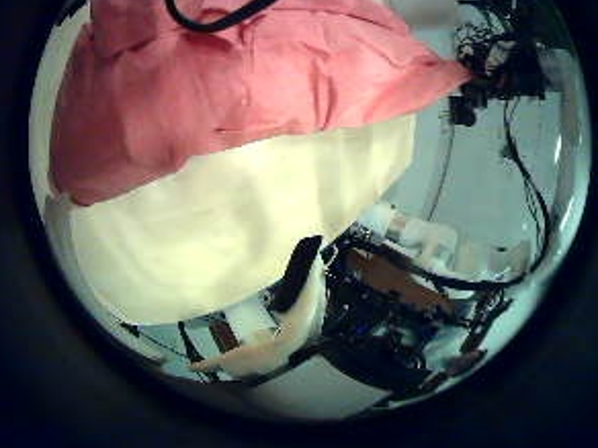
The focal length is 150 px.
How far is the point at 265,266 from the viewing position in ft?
1.02

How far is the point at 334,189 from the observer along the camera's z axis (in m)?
0.30

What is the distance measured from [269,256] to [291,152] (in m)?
0.19

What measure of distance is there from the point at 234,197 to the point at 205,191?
3.7 cm

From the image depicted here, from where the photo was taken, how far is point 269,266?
1.039ft

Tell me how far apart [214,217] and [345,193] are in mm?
254

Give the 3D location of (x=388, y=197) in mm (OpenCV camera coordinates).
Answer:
(846, -187, 1380)

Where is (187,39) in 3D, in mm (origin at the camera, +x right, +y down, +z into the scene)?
(-89, -110, 39)

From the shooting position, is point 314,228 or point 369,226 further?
point 369,226

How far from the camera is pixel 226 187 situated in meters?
0.18

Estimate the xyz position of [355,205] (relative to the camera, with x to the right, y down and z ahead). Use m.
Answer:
(0.141, -0.039, 0.389)

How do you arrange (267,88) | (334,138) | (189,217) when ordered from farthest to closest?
(334,138) > (189,217) > (267,88)

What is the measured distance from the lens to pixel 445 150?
0.69m

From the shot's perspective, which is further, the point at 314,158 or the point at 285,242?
the point at 285,242

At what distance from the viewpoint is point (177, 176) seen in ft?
0.46

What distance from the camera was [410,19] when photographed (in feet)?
0.57

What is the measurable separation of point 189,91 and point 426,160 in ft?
4.27

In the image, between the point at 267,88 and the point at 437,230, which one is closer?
the point at 267,88

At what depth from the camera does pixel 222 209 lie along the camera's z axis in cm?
19.3

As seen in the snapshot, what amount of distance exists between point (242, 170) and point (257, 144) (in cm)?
3.7

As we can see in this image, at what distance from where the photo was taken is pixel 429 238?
0.35 metres

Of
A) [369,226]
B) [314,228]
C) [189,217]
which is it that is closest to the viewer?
[189,217]

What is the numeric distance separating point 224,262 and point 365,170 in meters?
0.34
